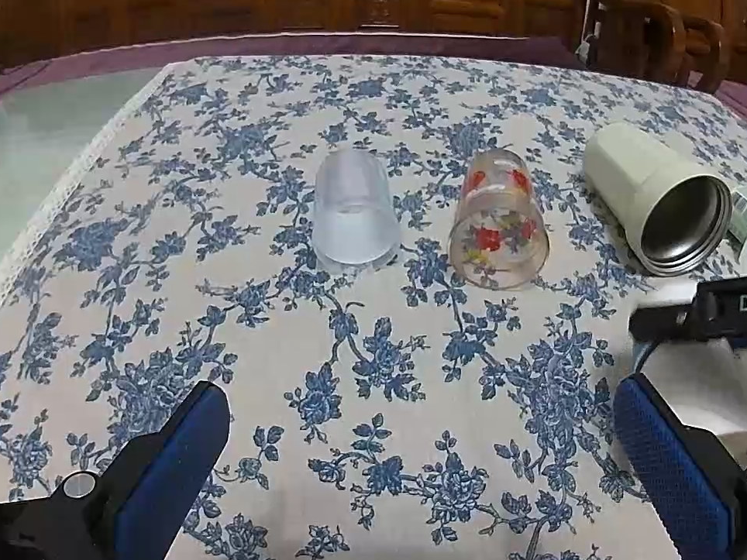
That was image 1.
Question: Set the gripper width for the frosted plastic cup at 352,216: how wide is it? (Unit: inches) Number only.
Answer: 2.1

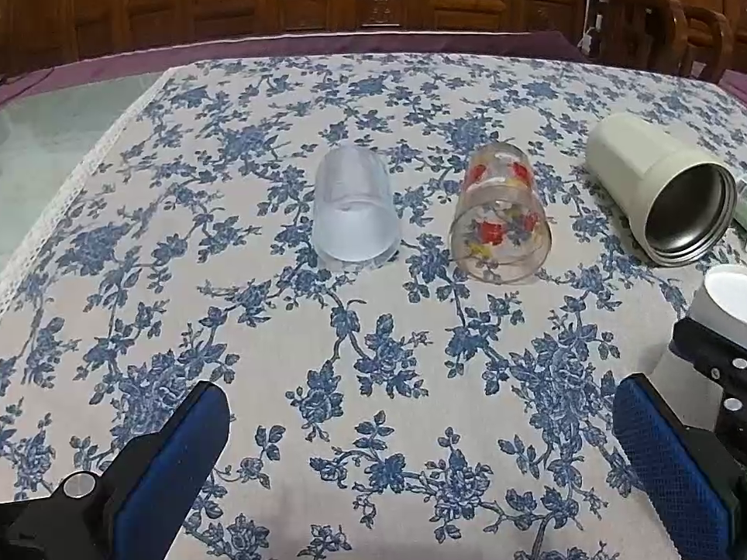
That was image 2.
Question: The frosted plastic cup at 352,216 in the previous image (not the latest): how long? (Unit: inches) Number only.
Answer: 3.4

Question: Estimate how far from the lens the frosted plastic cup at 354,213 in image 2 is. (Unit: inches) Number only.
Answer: 12.0

